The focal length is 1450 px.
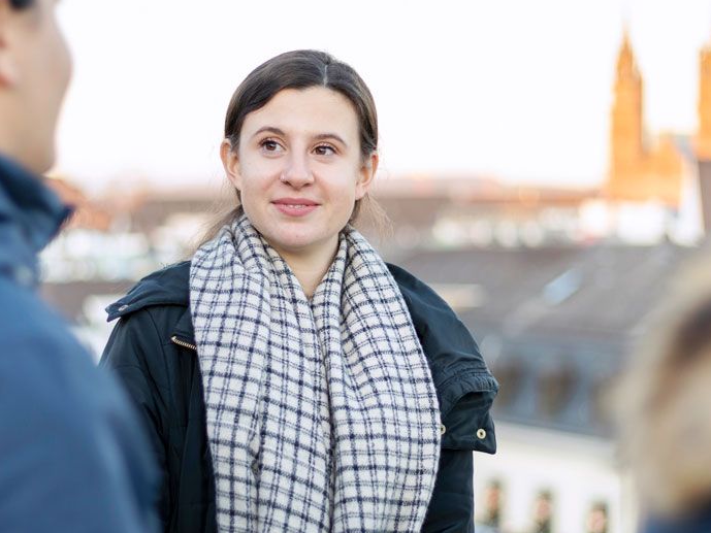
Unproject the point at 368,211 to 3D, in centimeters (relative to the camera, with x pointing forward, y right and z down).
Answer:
(277, 3, -10)

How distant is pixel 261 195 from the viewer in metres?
2.51

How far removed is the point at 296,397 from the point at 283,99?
1.74ft

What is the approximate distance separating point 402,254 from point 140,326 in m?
54.7

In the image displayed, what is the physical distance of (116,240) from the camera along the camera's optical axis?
70.8 meters

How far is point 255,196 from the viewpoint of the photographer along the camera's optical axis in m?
2.52

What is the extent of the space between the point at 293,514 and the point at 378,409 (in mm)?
228

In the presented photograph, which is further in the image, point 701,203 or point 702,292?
point 701,203

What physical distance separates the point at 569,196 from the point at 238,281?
7618 centimetres

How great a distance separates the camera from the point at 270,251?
254 cm

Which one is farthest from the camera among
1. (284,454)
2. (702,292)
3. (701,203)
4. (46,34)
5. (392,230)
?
(701,203)

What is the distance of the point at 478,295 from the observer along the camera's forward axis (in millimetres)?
51098

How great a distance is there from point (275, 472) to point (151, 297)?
36 cm

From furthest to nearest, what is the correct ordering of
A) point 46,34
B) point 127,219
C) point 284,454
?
point 127,219
point 284,454
point 46,34

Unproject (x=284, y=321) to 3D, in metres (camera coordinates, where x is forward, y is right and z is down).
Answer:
(2.44, -0.12, 0.09)

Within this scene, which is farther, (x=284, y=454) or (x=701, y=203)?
(x=701, y=203)

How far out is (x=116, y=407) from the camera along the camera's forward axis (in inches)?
45.0

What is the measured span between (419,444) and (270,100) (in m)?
0.65

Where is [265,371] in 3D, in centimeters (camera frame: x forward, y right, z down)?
(234, -15, 17)

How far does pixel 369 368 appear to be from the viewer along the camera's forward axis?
7.97 feet

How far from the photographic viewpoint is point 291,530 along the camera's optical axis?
227 centimetres

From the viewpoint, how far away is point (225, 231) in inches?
103

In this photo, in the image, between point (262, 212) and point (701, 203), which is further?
point (701, 203)
